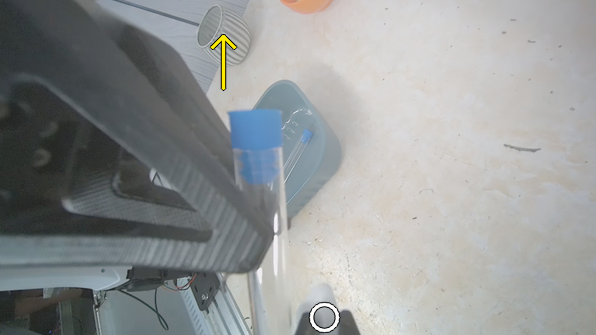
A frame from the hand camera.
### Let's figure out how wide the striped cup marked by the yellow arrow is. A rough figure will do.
11 cm.

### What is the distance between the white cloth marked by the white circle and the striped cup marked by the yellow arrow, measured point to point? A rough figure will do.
51 cm.

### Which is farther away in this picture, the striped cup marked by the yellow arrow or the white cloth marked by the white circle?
The striped cup.

